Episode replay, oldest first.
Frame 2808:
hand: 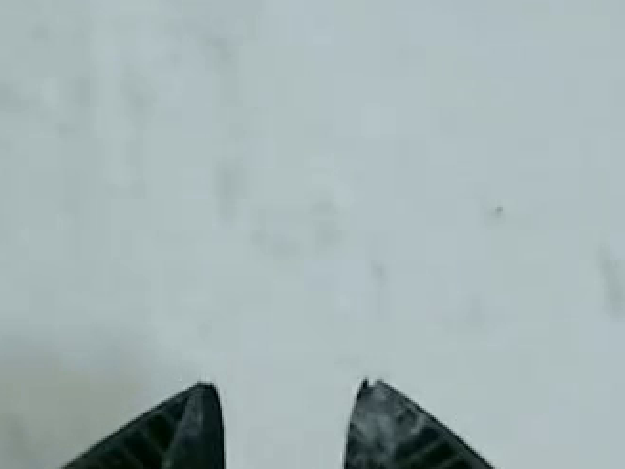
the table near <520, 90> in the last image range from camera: 9 inches
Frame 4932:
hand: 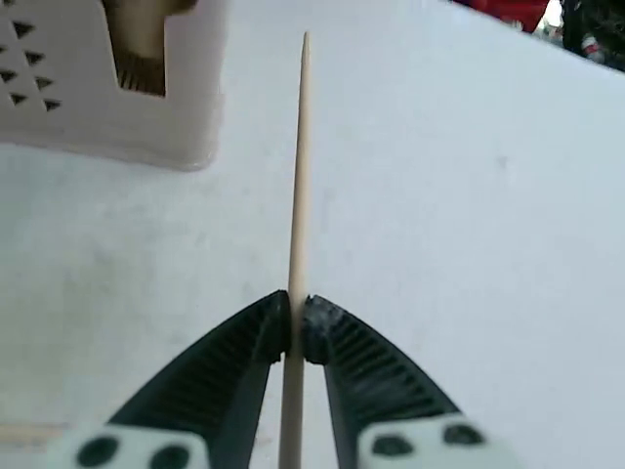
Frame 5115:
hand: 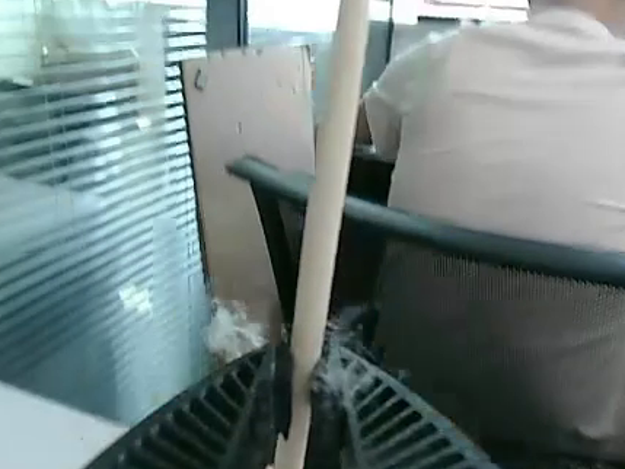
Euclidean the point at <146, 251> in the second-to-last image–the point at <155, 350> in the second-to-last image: 2 inches
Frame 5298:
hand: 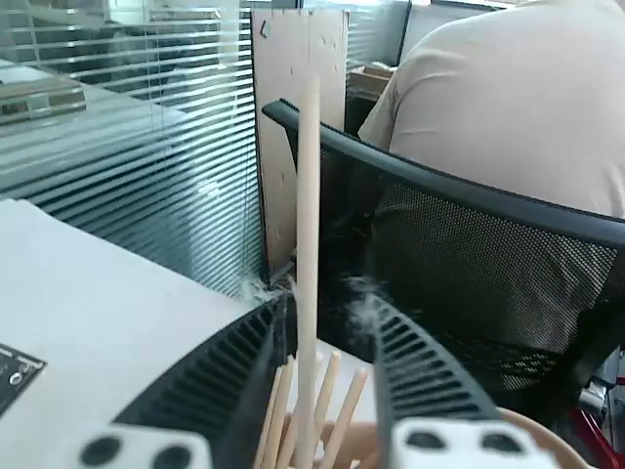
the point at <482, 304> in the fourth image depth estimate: 23 inches
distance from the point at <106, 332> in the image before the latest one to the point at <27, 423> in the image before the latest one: 22 inches
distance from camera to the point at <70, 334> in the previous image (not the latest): 42 inches
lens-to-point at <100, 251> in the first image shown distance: 7 inches
